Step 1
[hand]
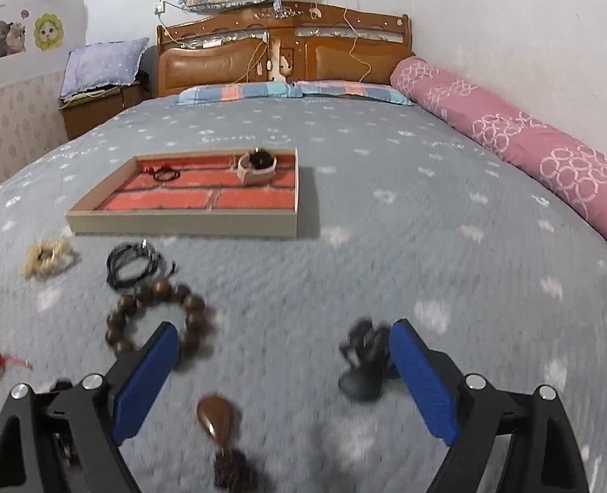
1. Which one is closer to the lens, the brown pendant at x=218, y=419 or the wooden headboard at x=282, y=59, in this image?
brown pendant
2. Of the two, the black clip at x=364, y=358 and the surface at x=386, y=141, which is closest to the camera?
black clip at x=364, y=358
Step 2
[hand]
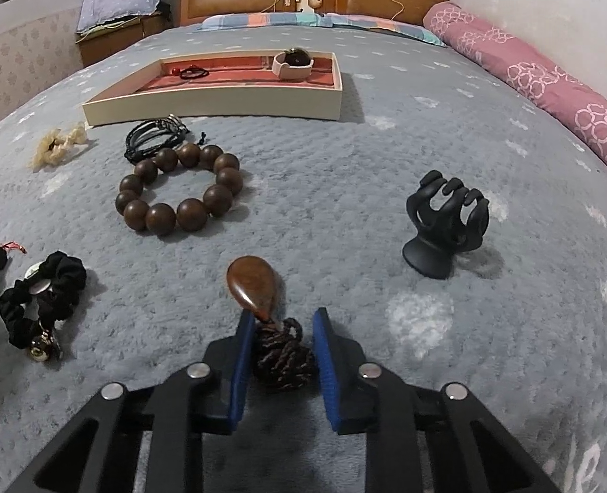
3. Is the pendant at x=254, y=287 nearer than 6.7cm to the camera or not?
No.
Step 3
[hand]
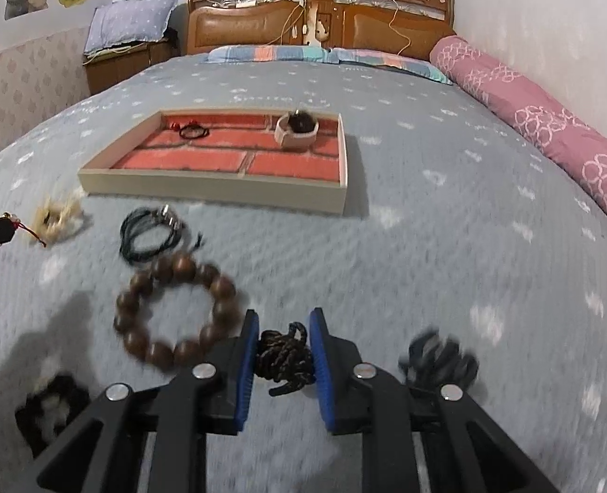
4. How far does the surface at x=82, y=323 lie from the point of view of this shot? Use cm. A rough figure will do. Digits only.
17
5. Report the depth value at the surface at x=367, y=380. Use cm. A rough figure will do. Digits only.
7
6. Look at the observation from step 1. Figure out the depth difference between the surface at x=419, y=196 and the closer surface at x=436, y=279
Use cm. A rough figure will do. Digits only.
15
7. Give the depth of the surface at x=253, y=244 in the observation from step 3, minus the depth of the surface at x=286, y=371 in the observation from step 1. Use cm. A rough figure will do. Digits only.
5
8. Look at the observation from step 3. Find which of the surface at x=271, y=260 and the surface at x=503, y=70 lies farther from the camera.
surface at x=503, y=70
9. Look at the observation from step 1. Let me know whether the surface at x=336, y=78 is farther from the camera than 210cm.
No.
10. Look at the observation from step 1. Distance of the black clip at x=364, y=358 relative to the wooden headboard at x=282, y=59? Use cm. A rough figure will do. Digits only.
191
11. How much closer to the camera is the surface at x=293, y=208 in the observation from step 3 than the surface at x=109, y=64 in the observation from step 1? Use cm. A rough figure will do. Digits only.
103
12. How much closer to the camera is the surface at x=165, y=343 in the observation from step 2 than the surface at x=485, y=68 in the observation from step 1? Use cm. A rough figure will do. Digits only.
81
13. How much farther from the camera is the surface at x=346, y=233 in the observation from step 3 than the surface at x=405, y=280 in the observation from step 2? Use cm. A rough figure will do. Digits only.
12
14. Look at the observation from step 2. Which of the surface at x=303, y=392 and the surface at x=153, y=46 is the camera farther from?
surface at x=153, y=46
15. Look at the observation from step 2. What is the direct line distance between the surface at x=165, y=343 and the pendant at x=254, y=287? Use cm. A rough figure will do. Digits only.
5
